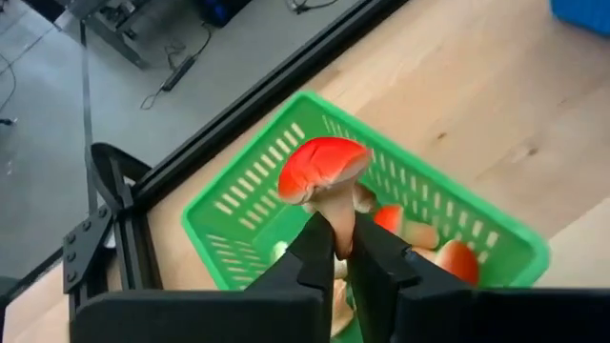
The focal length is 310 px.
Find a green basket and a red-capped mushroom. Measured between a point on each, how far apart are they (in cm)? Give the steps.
Green basket: pixel (238, 219), depth: about 21.3 cm
Red-capped mushroom: pixel (325, 166), depth: about 9.0 cm
Difference across the image: about 6.2 cm
Depth difference = 21.3 - 9.0 = 12.3 cm
Total distance = sqrt(difference across the image^2 + depth difference^2) = sqrt(6.2^2 + 12.3^2) = 13.8 cm
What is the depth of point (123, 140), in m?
1.953
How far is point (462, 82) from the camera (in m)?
0.216
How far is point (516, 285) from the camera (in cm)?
10.8
